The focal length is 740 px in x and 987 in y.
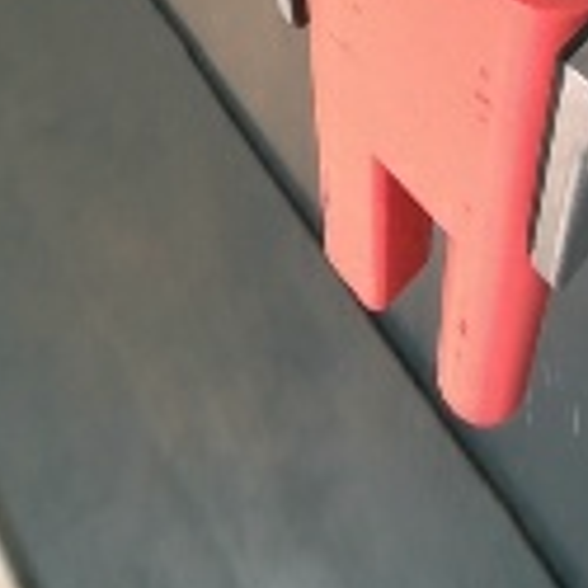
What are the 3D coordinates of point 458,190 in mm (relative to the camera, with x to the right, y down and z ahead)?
(32, -15, 138)

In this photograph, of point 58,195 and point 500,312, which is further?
point 58,195

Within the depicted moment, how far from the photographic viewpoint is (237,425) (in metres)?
0.406

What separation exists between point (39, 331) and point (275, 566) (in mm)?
172

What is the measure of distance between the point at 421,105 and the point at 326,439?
0.895 feet

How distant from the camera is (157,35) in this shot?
0.495 metres

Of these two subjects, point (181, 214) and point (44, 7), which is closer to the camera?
point (181, 214)

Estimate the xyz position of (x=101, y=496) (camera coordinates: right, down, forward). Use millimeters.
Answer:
(-100, 79, 409)

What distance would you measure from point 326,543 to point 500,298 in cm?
24.8

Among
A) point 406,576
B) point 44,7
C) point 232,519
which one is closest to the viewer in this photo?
point 406,576

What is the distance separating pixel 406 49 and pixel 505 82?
24 mm

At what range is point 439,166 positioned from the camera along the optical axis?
0.140m

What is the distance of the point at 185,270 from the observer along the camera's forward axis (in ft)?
1.439

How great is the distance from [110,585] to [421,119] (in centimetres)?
31.3

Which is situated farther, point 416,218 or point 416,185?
point 416,218

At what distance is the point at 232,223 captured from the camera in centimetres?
44.3

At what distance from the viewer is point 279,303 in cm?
42.2

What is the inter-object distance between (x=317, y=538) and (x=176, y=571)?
7.3 centimetres

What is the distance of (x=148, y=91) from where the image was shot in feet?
1.581

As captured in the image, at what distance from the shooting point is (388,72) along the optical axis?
140 millimetres

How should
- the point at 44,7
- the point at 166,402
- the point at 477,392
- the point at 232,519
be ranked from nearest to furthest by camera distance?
the point at 477,392
the point at 232,519
the point at 166,402
the point at 44,7

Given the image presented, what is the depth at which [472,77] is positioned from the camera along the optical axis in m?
0.119

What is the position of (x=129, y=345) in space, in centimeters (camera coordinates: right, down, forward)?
(-9.1, 2.1, 43.1)
